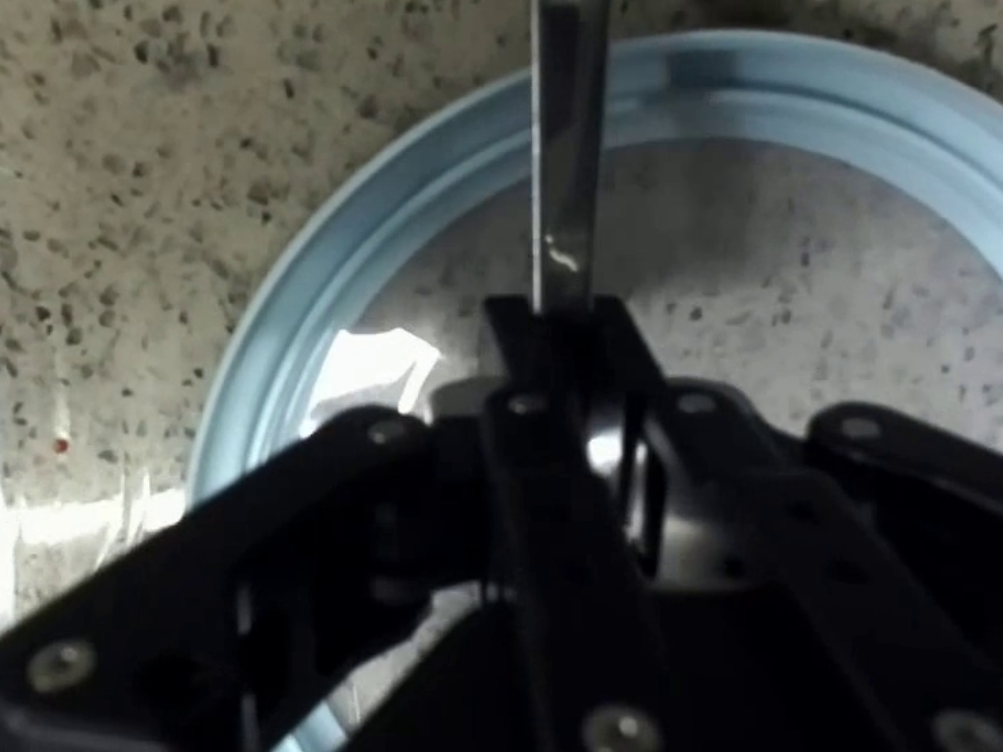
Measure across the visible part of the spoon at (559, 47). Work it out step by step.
Physical size ~ 1.1 cm
Edges: (534, 47), (607, 47)
Apparent size = 607 - 534 = 73 px
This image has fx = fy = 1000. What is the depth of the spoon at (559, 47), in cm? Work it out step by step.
Distance from the camera = focal length * physical size / apparent size = 1000 * 1.1 / 73 = 15.1 cm
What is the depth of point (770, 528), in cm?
9.7
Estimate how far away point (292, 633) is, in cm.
10.5
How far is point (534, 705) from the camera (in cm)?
7.2
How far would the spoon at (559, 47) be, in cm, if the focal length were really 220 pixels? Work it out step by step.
Distance from the camera = focal length * physical size / apparent size = 220 * 1.1 / 73 = 3.3 cm
